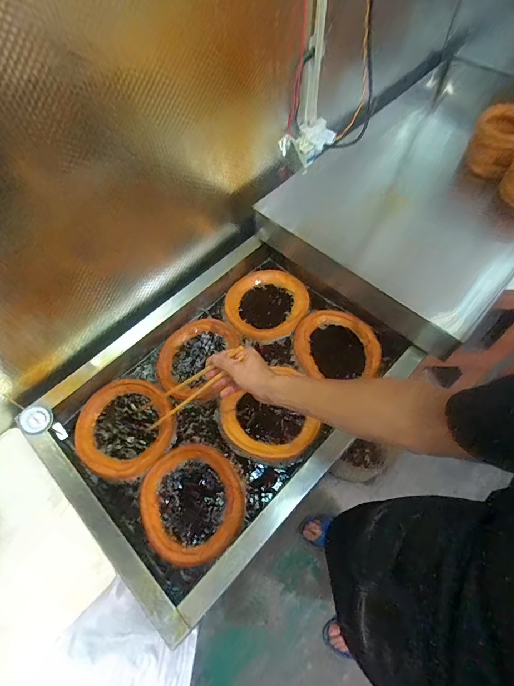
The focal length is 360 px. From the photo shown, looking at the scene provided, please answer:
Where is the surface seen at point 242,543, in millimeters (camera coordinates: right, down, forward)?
(-28, 386, 694)

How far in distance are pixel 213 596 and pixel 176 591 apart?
0.324 feet

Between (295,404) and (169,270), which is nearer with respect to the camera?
(295,404)

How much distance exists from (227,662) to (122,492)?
88.1 cm

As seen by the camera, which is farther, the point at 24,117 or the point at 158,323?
the point at 158,323

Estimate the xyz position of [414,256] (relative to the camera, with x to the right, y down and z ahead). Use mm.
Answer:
(585, -322, 1340)

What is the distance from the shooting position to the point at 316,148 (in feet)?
3.218

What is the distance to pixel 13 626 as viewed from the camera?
0.701 metres

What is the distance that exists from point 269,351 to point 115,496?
0.499m

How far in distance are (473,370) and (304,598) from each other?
1.059m

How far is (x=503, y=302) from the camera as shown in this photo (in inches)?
43.19

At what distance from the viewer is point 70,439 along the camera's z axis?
847 millimetres

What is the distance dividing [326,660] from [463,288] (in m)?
1.432

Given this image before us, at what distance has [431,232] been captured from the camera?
49.10 inches

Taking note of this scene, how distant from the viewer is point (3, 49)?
66.3 cm

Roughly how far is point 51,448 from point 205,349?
420 mm

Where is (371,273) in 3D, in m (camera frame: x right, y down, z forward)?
(0.462, -0.278, 1.446)

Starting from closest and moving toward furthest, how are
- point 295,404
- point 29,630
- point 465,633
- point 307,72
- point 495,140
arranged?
point 465,633
point 295,404
point 29,630
point 307,72
point 495,140

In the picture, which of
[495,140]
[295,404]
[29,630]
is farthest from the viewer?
[495,140]

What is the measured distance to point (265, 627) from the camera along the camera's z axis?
1.251m

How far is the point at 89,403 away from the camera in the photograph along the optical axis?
34.76 inches

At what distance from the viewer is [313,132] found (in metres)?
0.981
